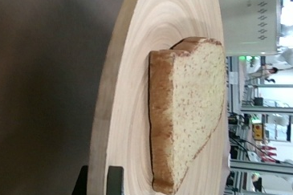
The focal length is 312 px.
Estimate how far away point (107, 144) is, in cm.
12.3
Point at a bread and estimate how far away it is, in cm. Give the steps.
Position in the image: (182, 108)
Edge pixels: (186, 38), (186, 174)
Apparent size = 174 - 38 = 136 px
Real size ~ 11.2 cm
Depth = focal length * real size / apparent size = 312 * 11.2 / 136 = 25.7 cm
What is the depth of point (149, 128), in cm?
23.0
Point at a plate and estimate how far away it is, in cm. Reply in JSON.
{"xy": [135, 83], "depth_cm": 20.2}
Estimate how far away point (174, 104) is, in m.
0.222
